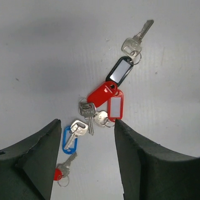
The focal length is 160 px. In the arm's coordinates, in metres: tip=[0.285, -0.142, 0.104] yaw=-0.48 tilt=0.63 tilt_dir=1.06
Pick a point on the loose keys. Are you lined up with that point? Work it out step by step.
Loose keys: at (88, 113)
Spot straight below the gripper: (88, 99)
Offset right in the picture: about 0.001 m
Offset up in the picture: about -0.021 m
Picture right, in the arm's axes = (cos(yaw), sin(yaw)) = (cos(-0.48), sin(-0.48)) = (0.887, -0.462)
Picture up, in the arm's axes = (-sin(yaw), cos(yaw)) = (0.462, 0.887)
Move = offset right * picture right + offset up * picture up = 0.001 * (0.887, -0.462) + (-0.021) * (0.462, 0.887) = (-0.009, -0.019) m
Goal = tip + move = (0.285, -0.142) + (-0.009, -0.019) = (0.276, -0.161) m
Distance to move = sqrt((-0.009)^2 + (-0.019)^2) = 0.021 m
Lined up (within 0.02 m)? 0.021 >= 0.02, so no
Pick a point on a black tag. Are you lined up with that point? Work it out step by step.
Black tag: at (120, 71)
Spot straight below the gripper: (88, 99)
Offset right in the picture: about 0.045 m
Offset up in the picture: about 0.039 m
Picture right, in the arm's axes = (cos(yaw), sin(yaw)) = (cos(-0.48), sin(-0.48)) = (0.887, -0.462)
Picture up, in the arm's axes = (-sin(yaw), cos(yaw)) = (0.462, 0.887)
Move = offset right * picture right + offset up * picture up = 0.045 * (0.887, -0.462) + 0.039 * (0.462, 0.887) = (0.058, 0.014) m
Goal = tip + move = (0.285, -0.142) + (0.058, 0.014) = (0.343, -0.128) m
Distance to move = sqrt(0.058^2 + 0.014^2) = 0.060 m
Lined up (within 0.02 m)? 0.060 >= 0.02, so no
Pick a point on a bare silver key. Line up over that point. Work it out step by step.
Bare silver key: at (137, 39)
Spot straight below the gripper: (88, 99)
Offset right in the picture: about 0.065 m
Offset up in the picture: about 0.080 m
Picture right, in the arm's axes = (cos(yaw), sin(yaw)) = (cos(-0.48), sin(-0.48)) = (0.887, -0.462)
Picture up, in the arm's axes = (-sin(yaw), cos(yaw)) = (0.462, 0.887)
Move = offset right * picture right + offset up * picture up = 0.065 * (0.887, -0.462) + 0.080 * (0.462, 0.887) = (0.095, 0.041) m
Goal = tip + move = (0.285, -0.142) + (0.095, 0.041) = (0.380, -0.101) m
Distance to move = sqrt(0.095^2 + 0.041^2) = 0.103 m
Lined up already (within 0.02 m)? 0.103 >= 0.02, so no
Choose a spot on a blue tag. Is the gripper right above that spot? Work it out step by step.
Blue tag: at (69, 151)
Spot straight below the gripper: (88, 99)
Offset right in the picture: about -0.029 m
Offset up in the picture: about -0.086 m
Picture right, in the arm's axes = (cos(yaw), sin(yaw)) = (cos(-0.48), sin(-0.48)) = (0.887, -0.462)
Picture up, in the arm's axes = (-sin(yaw), cos(yaw)) = (0.462, 0.887)
Move = offset right * picture right + offset up * picture up = -0.029 * (0.887, -0.462) + (-0.086) * (0.462, 0.887) = (-0.065, -0.063) m
Goal = tip + move = (0.285, -0.142) + (-0.065, -0.063) = (0.220, -0.205) m
Distance to move = sqrt((-0.065)^2 + (-0.063)^2) = 0.091 m
Lined up (within 0.02 m)? 0.091 >= 0.02, so no
